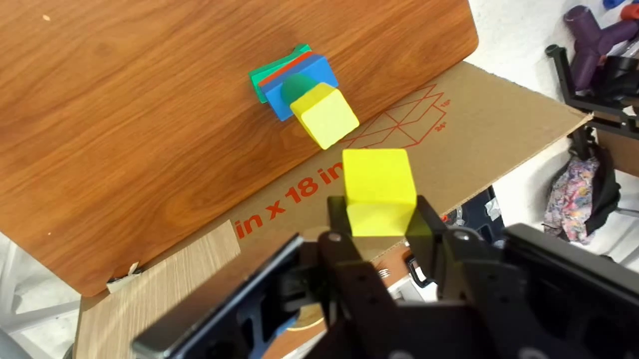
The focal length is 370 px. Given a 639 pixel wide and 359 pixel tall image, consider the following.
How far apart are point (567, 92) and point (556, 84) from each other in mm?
55

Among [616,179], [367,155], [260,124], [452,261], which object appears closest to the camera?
[452,261]

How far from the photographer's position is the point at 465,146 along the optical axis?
39.7 centimetres

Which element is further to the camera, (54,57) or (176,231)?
(176,231)

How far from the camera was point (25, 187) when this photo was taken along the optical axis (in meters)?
0.388

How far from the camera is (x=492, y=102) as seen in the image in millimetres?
422

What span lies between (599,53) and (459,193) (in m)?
1.514

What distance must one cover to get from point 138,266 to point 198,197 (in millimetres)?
119

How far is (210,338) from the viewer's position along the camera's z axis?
8.3 cm

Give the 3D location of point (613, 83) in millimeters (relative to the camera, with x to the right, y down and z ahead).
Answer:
(1164, -382, 1449)

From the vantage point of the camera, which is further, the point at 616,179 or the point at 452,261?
the point at 616,179

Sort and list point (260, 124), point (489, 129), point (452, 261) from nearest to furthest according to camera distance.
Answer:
1. point (452, 261)
2. point (489, 129)
3. point (260, 124)

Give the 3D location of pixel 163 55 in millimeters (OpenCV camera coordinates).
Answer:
(-160, -129, 377)

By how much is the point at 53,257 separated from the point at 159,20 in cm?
29.7

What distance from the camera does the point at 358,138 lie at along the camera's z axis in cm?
47.5

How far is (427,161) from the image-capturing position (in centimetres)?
40.6

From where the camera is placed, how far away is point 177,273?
1.457ft

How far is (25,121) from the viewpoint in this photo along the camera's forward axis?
1.199 feet

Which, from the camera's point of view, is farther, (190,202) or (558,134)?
(190,202)

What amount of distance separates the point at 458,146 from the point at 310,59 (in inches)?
7.56

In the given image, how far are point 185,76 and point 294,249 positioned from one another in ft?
1.087

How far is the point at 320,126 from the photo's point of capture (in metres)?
0.233

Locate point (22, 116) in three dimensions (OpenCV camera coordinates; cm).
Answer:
(-29.4, -6.3, 36.3)
